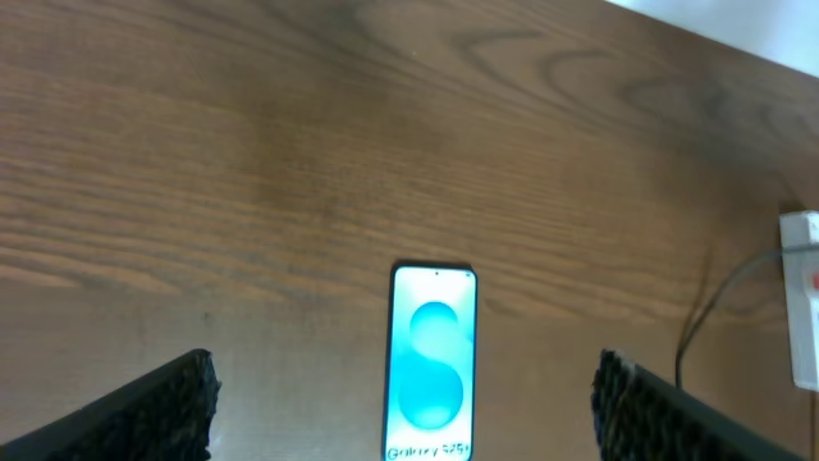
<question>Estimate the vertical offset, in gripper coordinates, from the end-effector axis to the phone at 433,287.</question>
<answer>The gripper should go 4.8 inches down.</answer>
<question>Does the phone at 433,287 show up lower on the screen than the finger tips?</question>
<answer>No.</answer>
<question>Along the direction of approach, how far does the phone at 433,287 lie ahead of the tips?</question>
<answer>The phone at 433,287: 8.5 inches.</answer>
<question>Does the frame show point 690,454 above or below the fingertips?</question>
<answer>Point 690,454 appears below the fingertips in the frame.</answer>
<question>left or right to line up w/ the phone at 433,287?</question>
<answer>The phone at 433,287? right.</answer>
